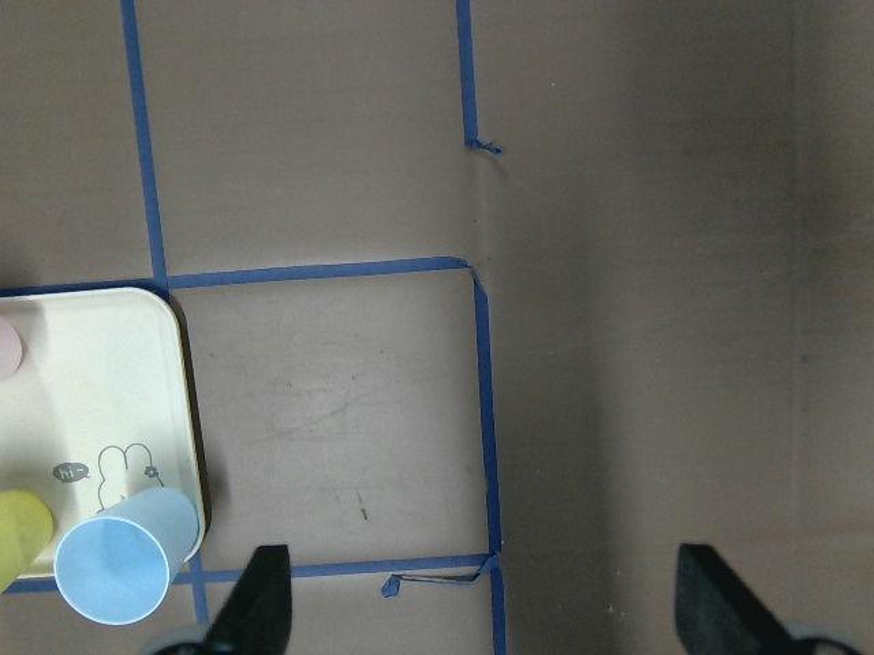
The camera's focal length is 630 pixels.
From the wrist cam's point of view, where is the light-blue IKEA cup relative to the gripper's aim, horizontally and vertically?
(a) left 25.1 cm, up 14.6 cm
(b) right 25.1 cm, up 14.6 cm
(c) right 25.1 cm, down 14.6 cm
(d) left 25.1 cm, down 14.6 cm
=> (d)
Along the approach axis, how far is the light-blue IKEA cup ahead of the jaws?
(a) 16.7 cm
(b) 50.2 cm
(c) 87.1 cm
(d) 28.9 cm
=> (d)
